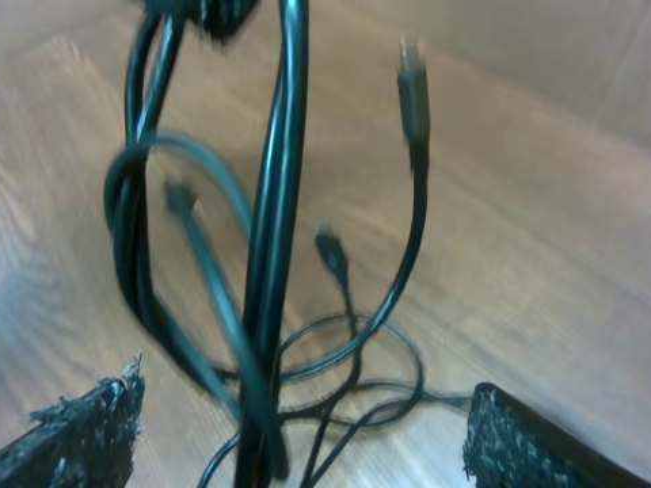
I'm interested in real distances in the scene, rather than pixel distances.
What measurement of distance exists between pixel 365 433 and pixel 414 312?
0.334ft

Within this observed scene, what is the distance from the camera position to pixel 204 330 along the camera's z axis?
14.48 inches

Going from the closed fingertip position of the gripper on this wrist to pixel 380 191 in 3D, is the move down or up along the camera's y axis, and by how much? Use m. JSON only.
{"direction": "up", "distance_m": 0.086}

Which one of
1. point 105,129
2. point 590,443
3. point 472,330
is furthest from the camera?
point 105,129

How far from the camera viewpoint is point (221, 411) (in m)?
0.326

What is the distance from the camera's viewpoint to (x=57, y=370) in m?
0.359

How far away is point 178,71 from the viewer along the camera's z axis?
623mm

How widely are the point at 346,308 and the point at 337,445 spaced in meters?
0.106

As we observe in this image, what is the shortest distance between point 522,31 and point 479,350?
35.9 cm

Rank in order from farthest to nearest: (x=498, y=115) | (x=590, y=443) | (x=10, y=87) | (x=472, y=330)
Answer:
(x=10, y=87) → (x=498, y=115) → (x=472, y=330) → (x=590, y=443)

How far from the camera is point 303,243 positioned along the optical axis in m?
0.413

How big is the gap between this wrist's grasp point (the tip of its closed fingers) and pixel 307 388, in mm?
246

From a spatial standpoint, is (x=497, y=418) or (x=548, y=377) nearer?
(x=497, y=418)

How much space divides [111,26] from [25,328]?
1.890 ft

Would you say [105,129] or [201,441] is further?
[105,129]

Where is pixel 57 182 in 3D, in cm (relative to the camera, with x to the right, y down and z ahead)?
(-31.7, -7.3, 50.5)

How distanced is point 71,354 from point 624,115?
22.31 inches

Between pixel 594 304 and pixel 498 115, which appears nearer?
pixel 594 304

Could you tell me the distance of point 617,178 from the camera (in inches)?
16.51

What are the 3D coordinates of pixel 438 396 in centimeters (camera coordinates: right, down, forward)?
(8.1, 10.9, 31.7)

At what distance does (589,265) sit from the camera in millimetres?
368

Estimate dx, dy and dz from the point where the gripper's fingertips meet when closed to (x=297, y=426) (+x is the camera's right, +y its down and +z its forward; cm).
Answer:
(-1.6, 9.6, 21.9)

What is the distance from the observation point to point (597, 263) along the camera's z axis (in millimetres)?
368

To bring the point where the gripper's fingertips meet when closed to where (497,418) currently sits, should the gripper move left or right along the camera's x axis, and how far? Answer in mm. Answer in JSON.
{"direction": "right", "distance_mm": 36}

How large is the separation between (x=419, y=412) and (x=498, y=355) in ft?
0.242

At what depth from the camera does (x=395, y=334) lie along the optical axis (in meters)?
0.349

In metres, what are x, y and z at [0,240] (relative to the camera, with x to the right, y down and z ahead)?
(-0.350, -0.004, 0.457)
